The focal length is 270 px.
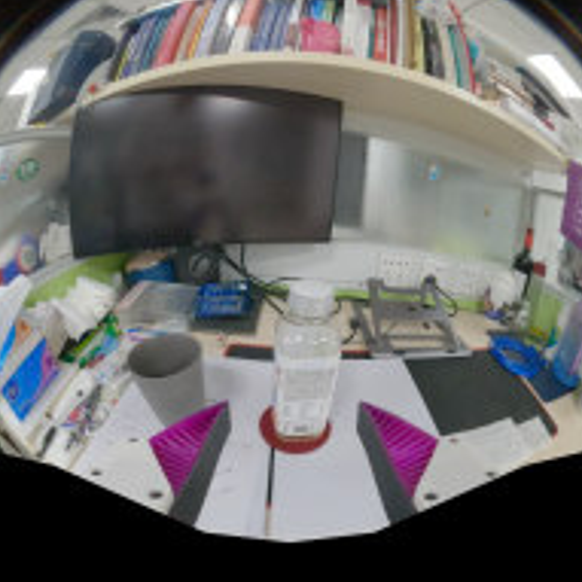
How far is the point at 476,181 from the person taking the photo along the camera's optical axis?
0.550m

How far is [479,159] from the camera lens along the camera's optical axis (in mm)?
522

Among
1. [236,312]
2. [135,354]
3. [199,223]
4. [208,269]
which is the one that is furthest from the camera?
[208,269]

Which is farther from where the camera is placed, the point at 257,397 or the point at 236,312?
the point at 236,312

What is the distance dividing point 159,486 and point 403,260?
66.3 centimetres

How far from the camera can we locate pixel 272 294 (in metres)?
0.661

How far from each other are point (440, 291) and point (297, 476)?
1.807 feet

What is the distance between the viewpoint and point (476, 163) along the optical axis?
0.528 m

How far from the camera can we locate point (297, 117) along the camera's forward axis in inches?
17.53

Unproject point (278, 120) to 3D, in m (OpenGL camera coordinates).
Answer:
(-0.024, 0.331, -0.439)

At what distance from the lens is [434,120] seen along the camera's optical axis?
1.425ft

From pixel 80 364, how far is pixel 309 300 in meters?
0.401

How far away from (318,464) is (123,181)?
1.804 ft

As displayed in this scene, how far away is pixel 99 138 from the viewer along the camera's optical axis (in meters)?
0.334

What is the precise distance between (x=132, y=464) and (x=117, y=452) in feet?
0.037

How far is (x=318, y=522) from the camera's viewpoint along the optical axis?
17.8 cm

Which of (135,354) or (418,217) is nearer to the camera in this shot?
(135,354)

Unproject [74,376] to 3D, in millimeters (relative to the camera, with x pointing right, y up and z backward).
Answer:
(-343, -131, -295)

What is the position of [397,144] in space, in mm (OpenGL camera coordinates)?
(262, 363, -546)

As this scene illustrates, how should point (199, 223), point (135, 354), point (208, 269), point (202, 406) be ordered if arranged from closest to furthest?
point (135, 354)
point (202, 406)
point (199, 223)
point (208, 269)

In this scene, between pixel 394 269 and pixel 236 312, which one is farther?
pixel 394 269

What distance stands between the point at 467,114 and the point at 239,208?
498 millimetres

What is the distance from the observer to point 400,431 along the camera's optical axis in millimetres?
103
